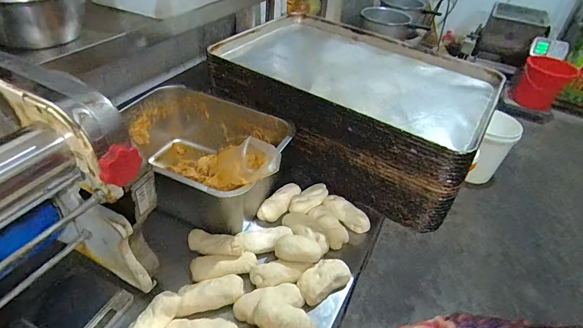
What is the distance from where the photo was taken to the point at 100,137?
36.3cm

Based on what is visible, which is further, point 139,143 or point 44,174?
point 139,143

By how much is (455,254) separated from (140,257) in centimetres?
161.6

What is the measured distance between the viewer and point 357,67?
87.7 centimetres

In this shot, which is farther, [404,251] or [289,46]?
[404,251]

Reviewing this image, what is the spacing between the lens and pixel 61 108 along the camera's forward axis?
342mm

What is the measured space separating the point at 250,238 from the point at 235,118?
0.962 feet

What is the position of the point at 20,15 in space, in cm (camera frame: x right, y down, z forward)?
(-42.3, -23.2, 54.3)

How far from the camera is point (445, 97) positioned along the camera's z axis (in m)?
0.77

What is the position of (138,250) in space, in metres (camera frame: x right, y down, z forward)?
(-0.237, 0.135, 0.537)

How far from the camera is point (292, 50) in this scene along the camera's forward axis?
92.3 cm

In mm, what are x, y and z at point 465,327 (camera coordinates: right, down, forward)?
(150, 140, 298)

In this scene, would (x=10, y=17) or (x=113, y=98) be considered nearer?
(x=10, y=17)

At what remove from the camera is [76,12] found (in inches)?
23.55

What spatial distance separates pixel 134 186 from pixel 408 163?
45.7 cm

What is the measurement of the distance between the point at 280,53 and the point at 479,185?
1.77 meters

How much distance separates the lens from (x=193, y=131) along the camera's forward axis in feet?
2.85

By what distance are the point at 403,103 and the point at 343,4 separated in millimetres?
1819

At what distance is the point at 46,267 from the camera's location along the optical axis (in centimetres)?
48.2

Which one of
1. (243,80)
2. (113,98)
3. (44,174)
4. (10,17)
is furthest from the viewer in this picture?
(113,98)

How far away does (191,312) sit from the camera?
53.8 centimetres

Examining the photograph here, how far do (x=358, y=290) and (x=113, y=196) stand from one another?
1308 mm

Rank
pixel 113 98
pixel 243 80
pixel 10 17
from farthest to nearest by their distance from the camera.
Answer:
pixel 113 98, pixel 243 80, pixel 10 17
